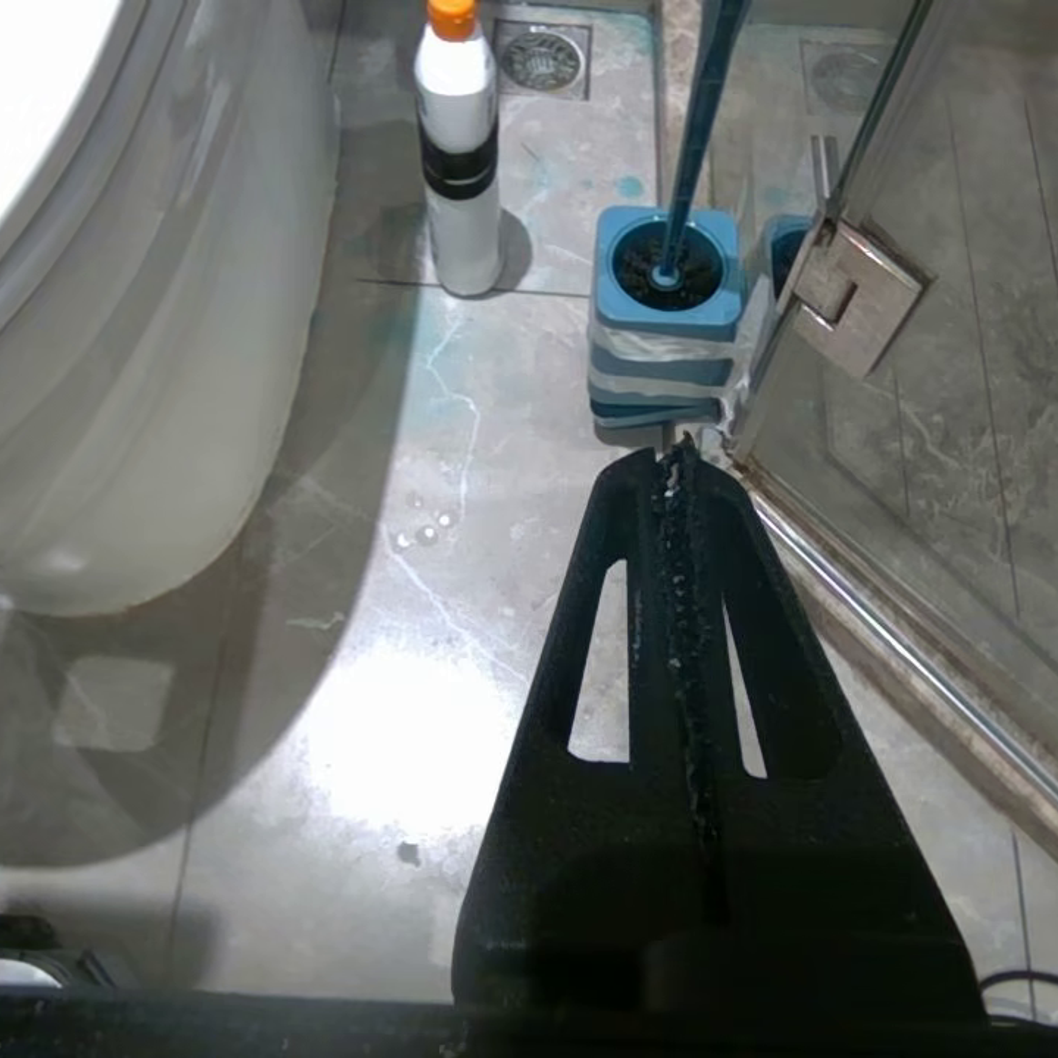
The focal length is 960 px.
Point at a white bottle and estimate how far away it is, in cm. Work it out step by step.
Location: (454, 71)
Edge pixels: (421, 148), (496, 146)
Apparent size = sqrt((496 - 421)^2 + (148 - 146)^2) = 75 px
Real size ≈ 5.4 cm
Distance from the camera = focal length * real size / apparent size = 960 * 5.4 / 75 = 69.1 cm
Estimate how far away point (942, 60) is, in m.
0.399
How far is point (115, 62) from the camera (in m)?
0.321
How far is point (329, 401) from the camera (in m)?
0.792
